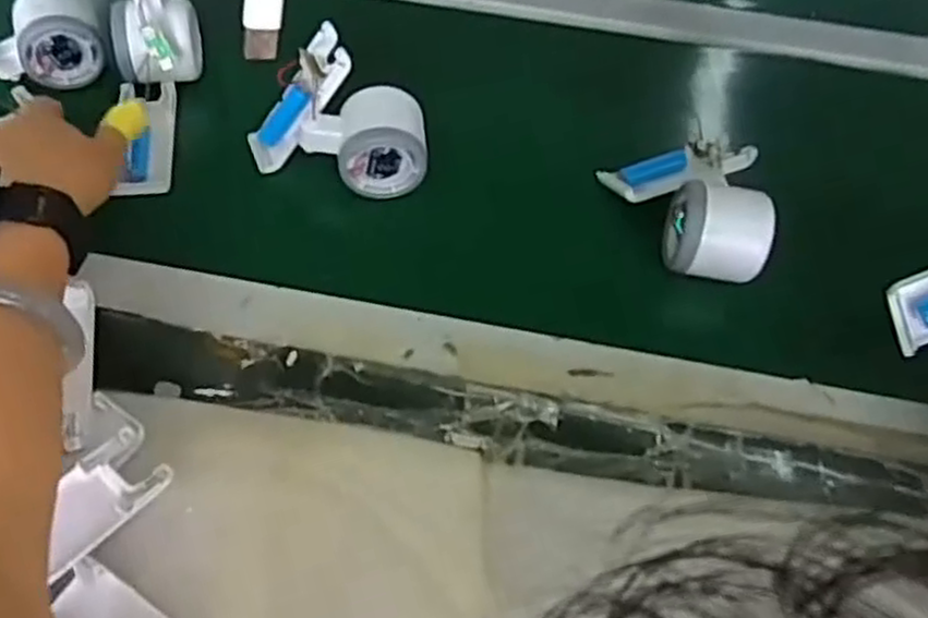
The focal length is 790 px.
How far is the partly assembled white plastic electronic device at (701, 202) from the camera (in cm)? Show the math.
Endpoints: (595, 174), (764, 268)
True size: about 12.7 cm
Size in the image = sqrt((764 - 595)^2 + (268 - 174)^2) = 193 px
Depth = focal length * true size / size in the image = 790 * 12.7 / 193 = 52.0 cm
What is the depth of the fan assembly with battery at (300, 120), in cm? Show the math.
Endpoints: (282, 92), (423, 180)
True size: about 11.3 cm
Size in the image = sqrt((423 - 282)^2 + (180 - 92)^2) = 166 px
Depth = focal length * true size / size in the image = 790 * 11.3 / 166 = 53.8 cm
